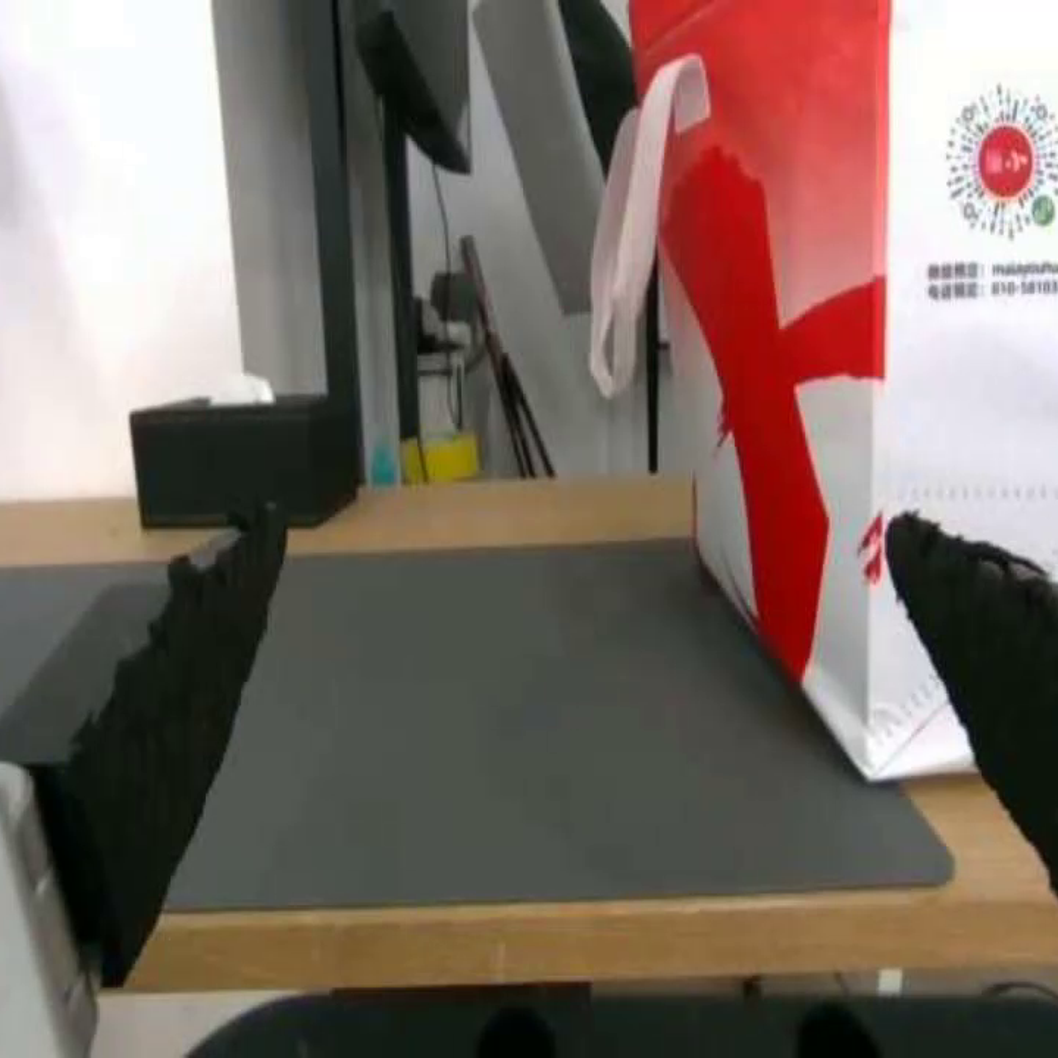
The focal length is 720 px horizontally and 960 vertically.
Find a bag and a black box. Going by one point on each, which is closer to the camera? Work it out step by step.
Bag: pixel (877, 185), depth ~ 28.1 cm
Black box: pixel (212, 465), depth ~ 71.9 cm
Compare the depths: 28.1 < 71.9
Closer to the camera: bag
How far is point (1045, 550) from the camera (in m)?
0.28
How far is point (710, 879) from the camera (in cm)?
26.5
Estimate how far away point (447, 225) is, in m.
2.78
